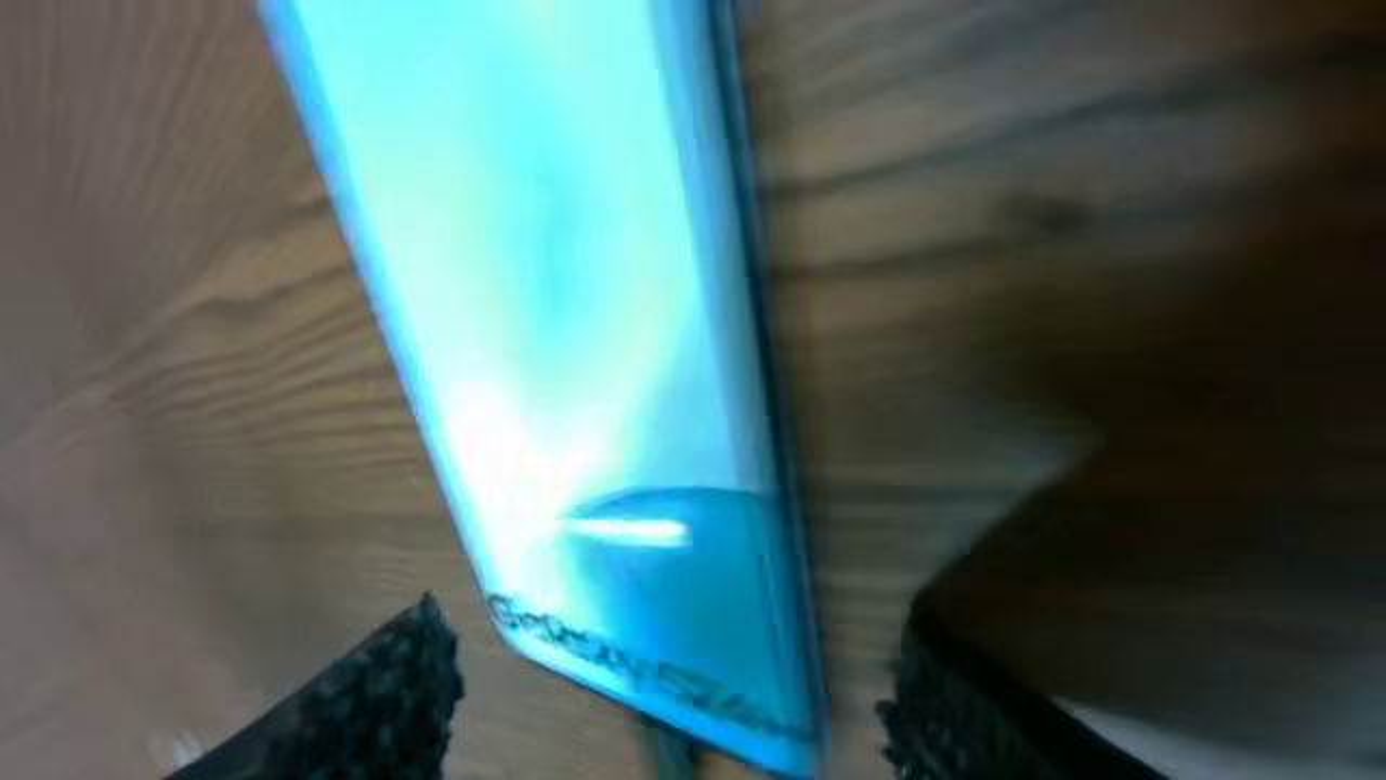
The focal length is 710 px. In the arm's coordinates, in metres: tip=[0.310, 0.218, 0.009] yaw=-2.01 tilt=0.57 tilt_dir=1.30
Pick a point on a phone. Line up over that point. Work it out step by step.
Phone: at (527, 137)
Where the gripper would land: (720, 601)
Offset right in the image ≈ -0.030 m
Offset up in the image ≈ 0.061 m
Image right, in the arm's axes = (cos(yaw), sin(yaw)) = (cos(-2.01), sin(-2.01)) = (-0.425, -0.905)
Image up, in the arm's axes = (-sin(yaw), cos(yaw)) = (0.905, -0.425)
Move = offset right · image right + offset up · image up = -0.030 · (-0.425, -0.905) + 0.061 · (0.905, -0.425) = (0.068, 0.001) m
New position = tip + move = (0.310, 0.218) + (0.068, 0.001) = (0.378, 0.219) m
Distance to move = √(0.068² + 0.001²) = 0.068 m
Lined up to begin with (within 0.02 m)? 0.068 ≥ 0.02, so no
